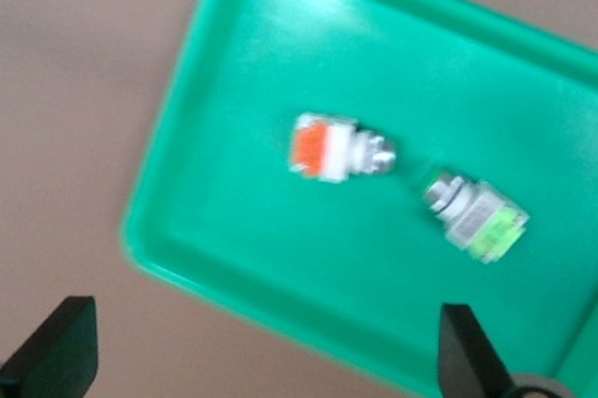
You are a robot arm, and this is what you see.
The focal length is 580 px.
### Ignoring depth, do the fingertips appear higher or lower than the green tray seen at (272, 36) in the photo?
Lower.

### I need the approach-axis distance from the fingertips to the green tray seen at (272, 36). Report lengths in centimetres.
Roughly 23.7 centimetres.

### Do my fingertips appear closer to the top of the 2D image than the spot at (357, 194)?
No.

